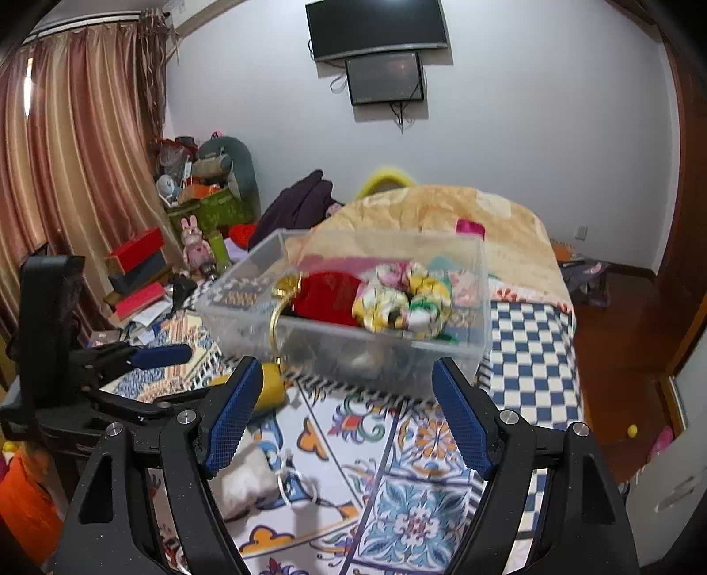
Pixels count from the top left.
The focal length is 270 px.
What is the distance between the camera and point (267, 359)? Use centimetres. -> It's 25 centimetres away.
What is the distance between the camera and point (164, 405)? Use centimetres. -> It's 11 centimetres away.
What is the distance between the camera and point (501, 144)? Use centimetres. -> It's 115 centimetres away.
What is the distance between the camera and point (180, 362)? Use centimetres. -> It's 21 centimetres away.
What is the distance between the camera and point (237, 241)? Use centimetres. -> It's 117 centimetres away.
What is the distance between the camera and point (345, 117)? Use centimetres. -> It's 134 centimetres away.
